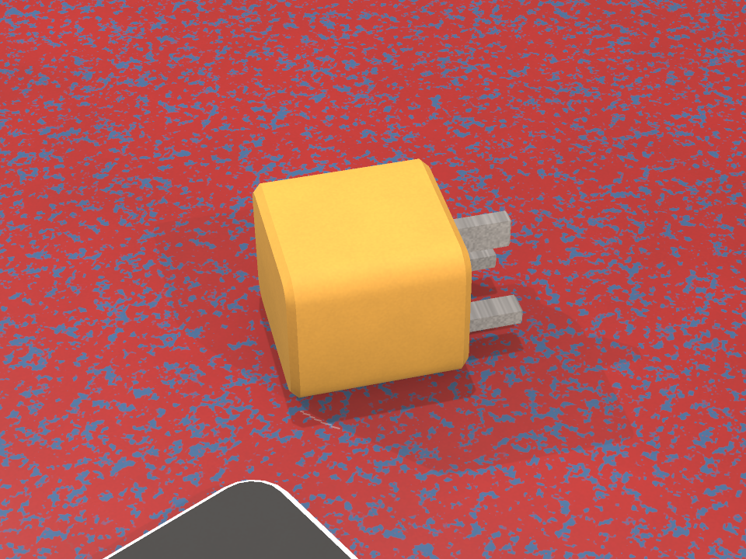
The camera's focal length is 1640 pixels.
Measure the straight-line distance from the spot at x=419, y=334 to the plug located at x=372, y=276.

0.021 metres

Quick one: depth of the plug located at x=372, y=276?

0.374 metres

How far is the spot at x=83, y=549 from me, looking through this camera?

0.360 metres

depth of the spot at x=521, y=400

0.394 metres

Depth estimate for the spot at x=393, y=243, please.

0.380 metres

